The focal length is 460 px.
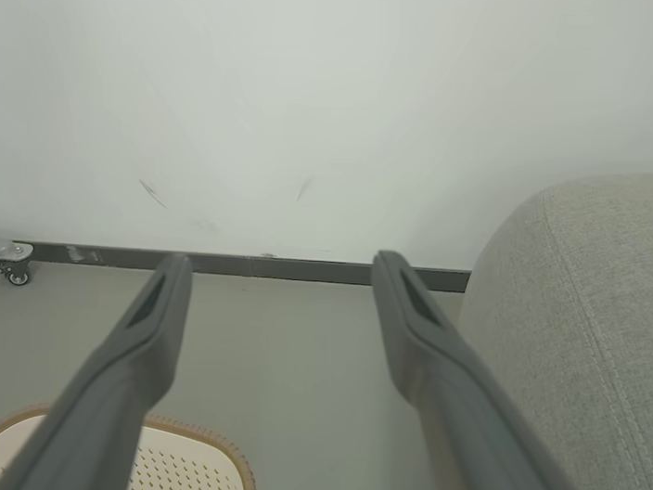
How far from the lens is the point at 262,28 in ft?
1.835

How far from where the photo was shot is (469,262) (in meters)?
0.754

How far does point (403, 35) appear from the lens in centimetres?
55.2

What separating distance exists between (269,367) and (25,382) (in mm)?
370

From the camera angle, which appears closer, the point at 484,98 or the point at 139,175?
the point at 484,98

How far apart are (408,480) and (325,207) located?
38.5 cm

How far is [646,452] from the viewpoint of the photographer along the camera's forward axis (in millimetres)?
229

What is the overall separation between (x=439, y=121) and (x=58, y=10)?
524 mm

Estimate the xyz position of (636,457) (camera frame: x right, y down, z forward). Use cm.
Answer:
(14.4, 9.9, 23.0)

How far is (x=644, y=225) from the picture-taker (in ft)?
1.106

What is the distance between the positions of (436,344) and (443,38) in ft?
1.792

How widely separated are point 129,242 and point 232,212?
22.2 centimetres

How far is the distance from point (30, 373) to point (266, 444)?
0.386 m

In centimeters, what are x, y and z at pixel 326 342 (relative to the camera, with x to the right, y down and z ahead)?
(0.0, 14.9, 70.3)

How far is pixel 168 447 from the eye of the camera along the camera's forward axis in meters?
0.433

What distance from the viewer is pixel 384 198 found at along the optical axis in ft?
2.278

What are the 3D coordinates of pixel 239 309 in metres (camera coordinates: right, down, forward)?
(-0.145, 0.108, 0.757)

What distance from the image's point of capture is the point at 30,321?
721 millimetres

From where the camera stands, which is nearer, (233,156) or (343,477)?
(343,477)

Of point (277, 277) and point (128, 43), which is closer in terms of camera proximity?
point (128, 43)

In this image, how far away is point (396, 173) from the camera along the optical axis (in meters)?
0.666
